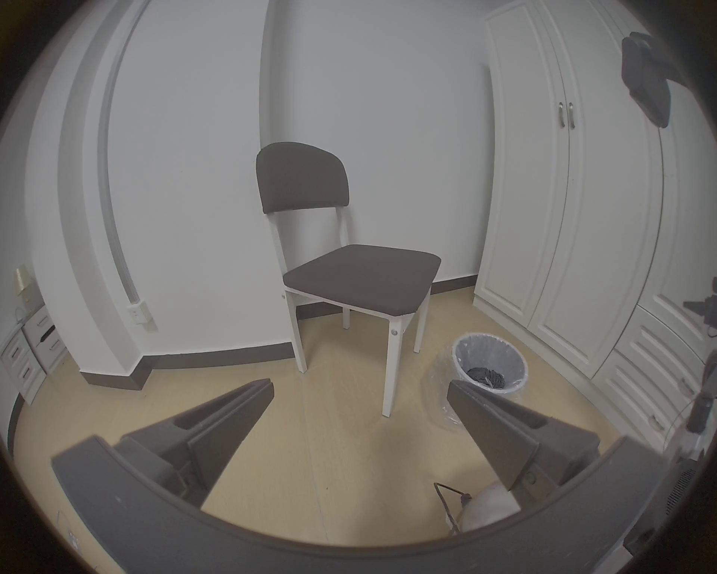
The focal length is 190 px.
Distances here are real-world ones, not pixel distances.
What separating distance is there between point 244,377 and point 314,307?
0.501m

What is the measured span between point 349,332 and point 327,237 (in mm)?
479

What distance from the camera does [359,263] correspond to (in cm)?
56.2

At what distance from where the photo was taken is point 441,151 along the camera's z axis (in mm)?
855

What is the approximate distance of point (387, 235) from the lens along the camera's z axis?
989mm

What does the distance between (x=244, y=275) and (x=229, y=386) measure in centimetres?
46.0

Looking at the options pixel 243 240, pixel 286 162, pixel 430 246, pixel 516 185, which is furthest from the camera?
pixel 430 246

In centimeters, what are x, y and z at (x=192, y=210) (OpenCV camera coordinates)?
(-52.1, -24.1, 46.4)

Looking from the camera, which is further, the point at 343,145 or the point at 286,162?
the point at 343,145

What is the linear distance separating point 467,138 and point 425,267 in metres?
0.979

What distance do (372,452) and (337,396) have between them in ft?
0.755

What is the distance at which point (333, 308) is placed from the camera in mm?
1077

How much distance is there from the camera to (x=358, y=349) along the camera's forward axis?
84.9cm

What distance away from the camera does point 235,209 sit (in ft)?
1.668

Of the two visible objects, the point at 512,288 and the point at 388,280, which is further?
the point at 512,288

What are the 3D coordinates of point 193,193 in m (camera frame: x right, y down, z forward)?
(-0.510, -0.292, 0.442)

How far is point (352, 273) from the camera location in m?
0.493

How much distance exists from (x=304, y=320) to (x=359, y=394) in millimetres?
543

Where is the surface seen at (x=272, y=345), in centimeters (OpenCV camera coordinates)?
(-35.6, 23.8, 74.2)

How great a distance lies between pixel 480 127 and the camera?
833mm

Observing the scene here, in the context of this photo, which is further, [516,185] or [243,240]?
[516,185]

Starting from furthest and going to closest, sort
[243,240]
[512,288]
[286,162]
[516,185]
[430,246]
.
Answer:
[430,246] → [512,288] → [516,185] → [243,240] → [286,162]

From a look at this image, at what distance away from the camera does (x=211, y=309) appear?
618 millimetres
